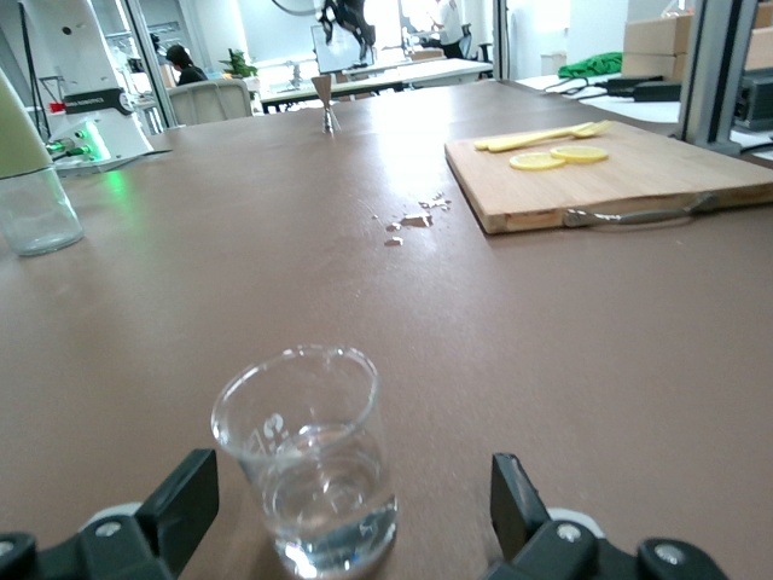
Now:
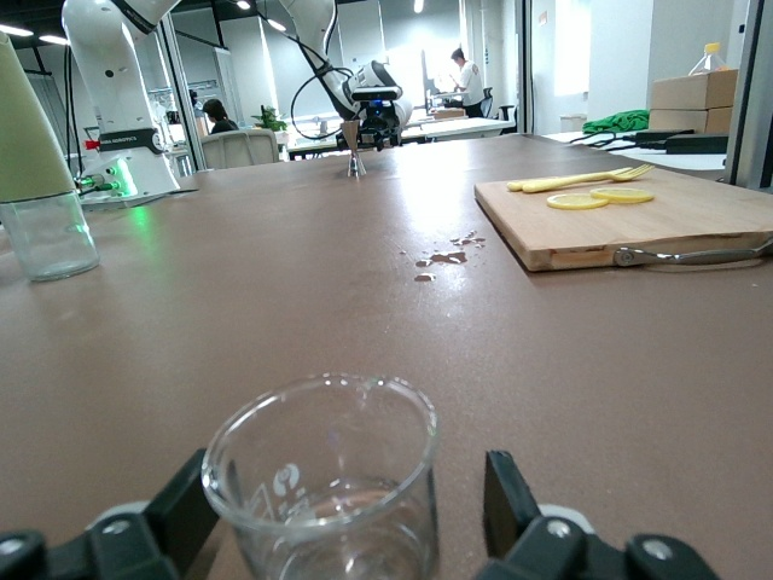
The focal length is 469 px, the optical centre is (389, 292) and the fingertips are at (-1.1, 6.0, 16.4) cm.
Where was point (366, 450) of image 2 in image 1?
[331, 400]
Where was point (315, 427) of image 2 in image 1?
[292, 386]
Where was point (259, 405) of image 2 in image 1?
[245, 375]
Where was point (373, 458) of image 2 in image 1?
[337, 406]
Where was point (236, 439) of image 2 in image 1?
[232, 400]
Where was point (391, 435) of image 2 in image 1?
[349, 389]
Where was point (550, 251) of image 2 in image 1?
[505, 216]
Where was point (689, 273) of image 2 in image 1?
[627, 232]
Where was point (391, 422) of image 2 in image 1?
[349, 379]
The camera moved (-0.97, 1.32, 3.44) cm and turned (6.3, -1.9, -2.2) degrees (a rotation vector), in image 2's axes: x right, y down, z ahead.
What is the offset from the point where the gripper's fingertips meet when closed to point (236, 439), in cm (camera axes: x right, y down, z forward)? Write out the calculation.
Match in image 1: (232, 400)
Lens distortion: small
Without the rotation = (232, 400) rotated by (-6.3, 1.9, 2.2) degrees = (239, 448)
Disparity in y = 448 - 439 = 9 px, too small to triangulate
Estimated depth ~ 15.5 cm
Right of the camera = (x - centre x) * depth / focal length = (236 - 389) * 15.5 / 469 = -5.1 cm
Down from the camera = (y - centre y) * depth / focal length = (439 - 292) * 15.5 / 469 = 4.9 cm
From the fingertips = (right, down, depth) - fingertips = (-5.1, 4.9, 15.5) - (-1.1, 6.0, 16.4) = (-4.0, -1.1, -0.9) cm
If I closed now, would that point be between the fingertips? maybe
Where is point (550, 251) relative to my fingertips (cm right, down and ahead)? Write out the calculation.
Match in image 1: (505, 216)
Lens distortion: small
Without the rotation = (505, 216) rotated by (-6.3, 1.9, 2.2) degrees = (522, 273)
Disparity in x = 522 - 550 = -28 px
Pixels from centre = 522 - 389 = 133 px
Depth = (focal length * move right - pixels from centre * move ahead) / disparity = (469 * (-0.97) - 133 * 3.44) / (-28) = (-454.93 - 457.52) / (-28) = -912.45 / (-28) = 32.6 cm
Right of the camera = (x - centre x) * depth / focal length = (550 - 389) * 32.6 / 469 = 11.2 cm
Down from the camera = (y - centre y) * depth / focal length = (251 - 292) * 32.6 / 469 = -2.8 cm
From the fingertips = (right, down, depth) - fingertips = (11.2, -2.8, 32.6) - (-1.1, 6.0, 16.4) = (12.3, -8.8, 16.2) cm
If I closed now, would that point be between the fingertips? no
